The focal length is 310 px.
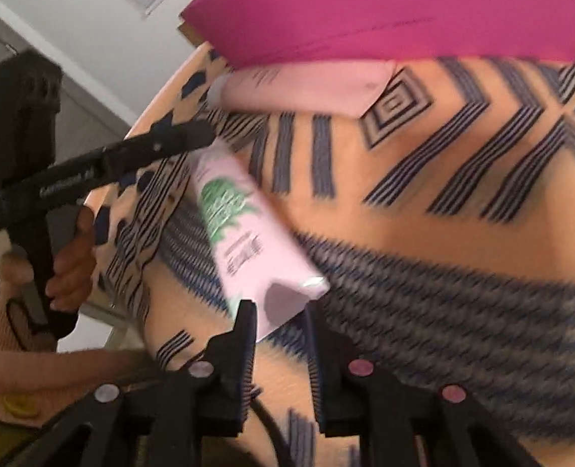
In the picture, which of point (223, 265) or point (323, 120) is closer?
point (223, 265)

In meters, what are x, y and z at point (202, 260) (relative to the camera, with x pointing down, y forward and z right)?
(0.018, 0.193, -0.055)

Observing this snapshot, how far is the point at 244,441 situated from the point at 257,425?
0.011 metres

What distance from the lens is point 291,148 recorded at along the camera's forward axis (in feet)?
0.647

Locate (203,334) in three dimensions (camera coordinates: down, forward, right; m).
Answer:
(0.057, 0.163, -0.047)

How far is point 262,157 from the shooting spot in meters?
0.212

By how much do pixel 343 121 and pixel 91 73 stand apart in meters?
1.383

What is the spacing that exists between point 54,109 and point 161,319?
0.580 ft

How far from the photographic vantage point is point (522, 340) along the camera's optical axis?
79mm

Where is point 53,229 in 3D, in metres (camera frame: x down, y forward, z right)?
(-0.002, 0.163, -0.155)

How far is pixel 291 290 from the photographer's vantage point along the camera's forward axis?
130 millimetres

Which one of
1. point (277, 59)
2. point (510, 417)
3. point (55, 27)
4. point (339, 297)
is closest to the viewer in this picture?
point (510, 417)

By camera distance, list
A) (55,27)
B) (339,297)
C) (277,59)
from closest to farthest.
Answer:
(339,297)
(277,59)
(55,27)

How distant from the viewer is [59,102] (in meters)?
0.178

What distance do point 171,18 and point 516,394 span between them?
0.852 metres

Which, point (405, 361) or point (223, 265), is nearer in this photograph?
point (405, 361)

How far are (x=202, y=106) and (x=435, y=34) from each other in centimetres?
26.4

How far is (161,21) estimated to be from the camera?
60.4cm

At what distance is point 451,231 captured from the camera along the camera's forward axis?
0.372 feet

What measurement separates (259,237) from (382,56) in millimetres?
152

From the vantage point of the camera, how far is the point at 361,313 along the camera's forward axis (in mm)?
120

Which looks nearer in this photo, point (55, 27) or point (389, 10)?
point (389, 10)

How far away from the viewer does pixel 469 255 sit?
10.5 centimetres
